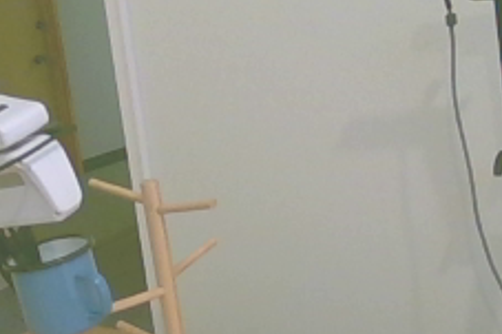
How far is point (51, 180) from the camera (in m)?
0.780
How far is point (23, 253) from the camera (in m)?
0.851
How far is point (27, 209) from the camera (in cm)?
80.6
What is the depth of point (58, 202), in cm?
78.3
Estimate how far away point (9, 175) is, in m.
0.801
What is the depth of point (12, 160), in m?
0.776
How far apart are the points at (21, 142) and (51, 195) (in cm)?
5.5
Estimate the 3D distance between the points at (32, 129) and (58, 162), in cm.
3.8
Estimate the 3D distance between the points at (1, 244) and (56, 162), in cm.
12.2
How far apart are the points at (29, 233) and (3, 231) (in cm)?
2.6
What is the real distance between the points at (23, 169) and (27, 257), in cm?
11.2
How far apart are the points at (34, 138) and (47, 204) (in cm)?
6.1
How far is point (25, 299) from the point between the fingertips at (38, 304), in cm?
1.6
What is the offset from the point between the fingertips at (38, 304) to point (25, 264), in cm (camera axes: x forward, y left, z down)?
-3.5, 0.7, -4.2
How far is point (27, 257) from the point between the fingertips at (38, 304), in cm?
5.9
